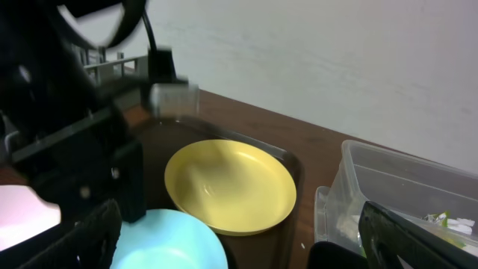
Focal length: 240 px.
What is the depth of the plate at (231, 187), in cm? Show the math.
Actual span: about 17.9 cm
Edges: (177, 152), (283, 218)
Span in the image = sqrt((283 - 177)^2 + (218 - 152)^2) = 125 px
Depth = focal length * actual span / span in the image = 240 * 17.9 / 125 = 34.4 cm
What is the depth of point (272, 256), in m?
0.27
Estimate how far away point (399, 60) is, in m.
0.49
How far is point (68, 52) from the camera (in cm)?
14.5
